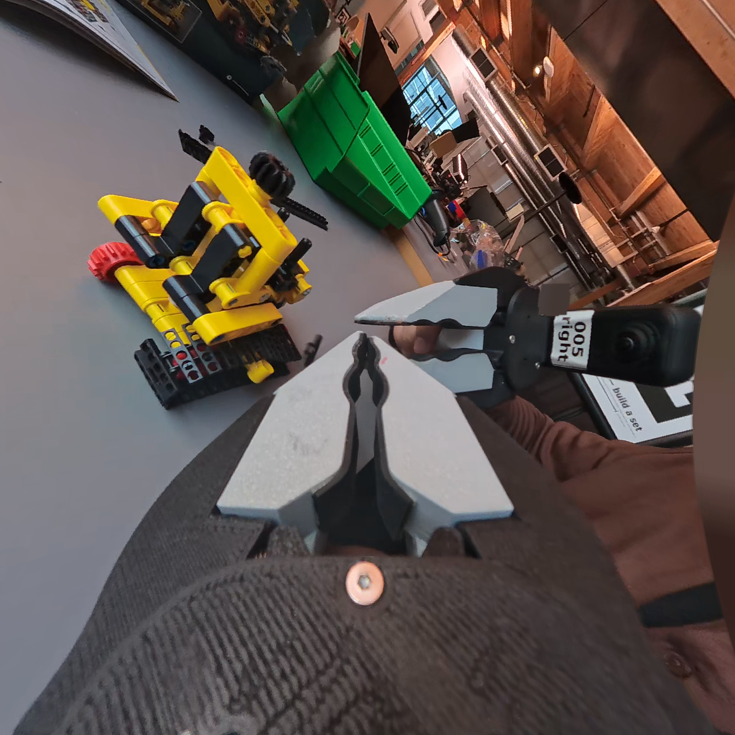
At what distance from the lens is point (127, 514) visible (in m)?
0.092

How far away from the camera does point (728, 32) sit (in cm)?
240.5

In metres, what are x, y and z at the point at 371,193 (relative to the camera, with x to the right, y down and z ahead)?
(0.008, -0.245, 0.431)

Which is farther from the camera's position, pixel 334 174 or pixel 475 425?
pixel 334 174

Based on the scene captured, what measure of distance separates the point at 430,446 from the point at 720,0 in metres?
4.616

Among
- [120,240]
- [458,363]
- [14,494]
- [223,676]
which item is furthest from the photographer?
[458,363]

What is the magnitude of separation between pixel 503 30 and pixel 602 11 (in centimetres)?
275.9

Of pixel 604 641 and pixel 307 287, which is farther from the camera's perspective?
pixel 307 287

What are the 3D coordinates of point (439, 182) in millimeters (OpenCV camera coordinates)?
(892, -2288, 3797)

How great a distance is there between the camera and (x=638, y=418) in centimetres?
60.0

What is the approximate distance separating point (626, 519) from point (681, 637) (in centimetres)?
8.2

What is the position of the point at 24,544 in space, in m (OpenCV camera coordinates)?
(-0.082, 0.042, 0.075)

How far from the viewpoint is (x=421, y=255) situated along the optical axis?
596mm

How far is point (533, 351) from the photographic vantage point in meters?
0.227

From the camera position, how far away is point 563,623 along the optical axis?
46 mm

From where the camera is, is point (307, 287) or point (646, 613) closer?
point (307, 287)

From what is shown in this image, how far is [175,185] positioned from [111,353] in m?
0.127

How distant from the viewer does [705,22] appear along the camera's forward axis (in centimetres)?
246.1

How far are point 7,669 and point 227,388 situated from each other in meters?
0.092

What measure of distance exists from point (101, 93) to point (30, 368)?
0.181 meters

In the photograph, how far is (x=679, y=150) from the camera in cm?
299.4

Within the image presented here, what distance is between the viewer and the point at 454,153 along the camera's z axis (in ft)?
12.823

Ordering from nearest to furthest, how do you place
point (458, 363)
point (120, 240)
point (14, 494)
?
point (14, 494) < point (120, 240) < point (458, 363)
